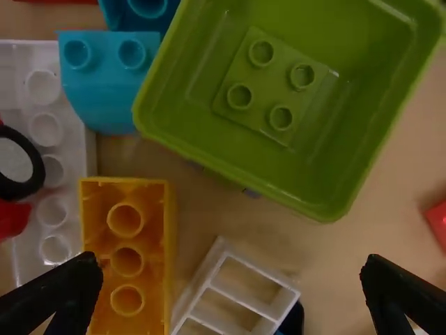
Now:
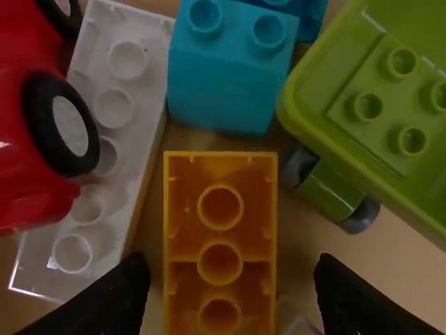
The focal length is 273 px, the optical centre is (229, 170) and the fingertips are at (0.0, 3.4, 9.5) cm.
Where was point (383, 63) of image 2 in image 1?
[248, 56]
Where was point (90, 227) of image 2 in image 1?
[62, 227]
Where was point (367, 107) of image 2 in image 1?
[241, 96]
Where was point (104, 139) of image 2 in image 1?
[48, 156]
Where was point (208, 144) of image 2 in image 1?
[134, 147]
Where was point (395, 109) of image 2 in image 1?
[265, 94]
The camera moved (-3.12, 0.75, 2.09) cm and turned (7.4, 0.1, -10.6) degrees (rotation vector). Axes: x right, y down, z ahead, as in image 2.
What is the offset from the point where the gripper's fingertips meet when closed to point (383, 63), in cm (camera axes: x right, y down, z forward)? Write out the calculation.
Same point in image 1: (248, 56)
Lens distortion: small
With the camera's turn undone = (248, 56) rotated by (-7.4, -0.1, 10.6) degrees = (263, 100)
Shift in x = 263 − 383 = -120 px
Pixels from centre = 263 − 229 = 34 px
Depth = (focal length × move right − pixels from centre × move ahead) / shift = (273 × (-3.12) − 34 × 2.09) / (-120) = (-851.76 − 71.06) / (-120) = -922.82 / (-120) = 7.7 cm
Right of the camera = (x − centre x) × depth / focal length = (383 − 229) × 7.7 / 273 = 4.3 cm
Down from the camera = (y − centre y) × depth / focal length = (63 − 170) × 7.7 / 273 = -3.0 cm
Offset = (right, down, depth) − fingertips = (4.3, -3.0, 7.7) − (0.0, 3.4, 9.5) = (4.3, -6.4, -1.8) cm
Between the fingers? no
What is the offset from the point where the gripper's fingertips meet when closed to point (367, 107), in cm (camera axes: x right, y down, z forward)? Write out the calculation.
Same point in image 1: (241, 96)
Lens distortion: small
With the camera's turn undone = (241, 96) rotated by (-7.4, -0.1, 10.6) degrees = (250, 136)
Shift in x = 250 − 367 = -117 px
Pixels from centre = 250 − 229 = 21 px
Depth = (focal length × move right − pixels from centre × move ahead) / shift = (273 × (-3.12) − 21 × 2.09) / (-117) = (-851.76 − 43.89) / (-117) = -895.65 / (-117) = 7.7 cm
Right of the camera = (x − centre x) × depth / focal length = (367 − 229) × 7.7 / 273 = 3.9 cm
Down from the camera = (y − centre y) × depth / focal length = (107 − 170) × 7.7 / 273 = -1.8 cm
Offset = (right, down, depth) − fingertips = (3.9, -1.8, 7.7) − (0.0, 3.4, 9.5) = (3.9, -5.2, -1.8) cm
Between the fingers? no
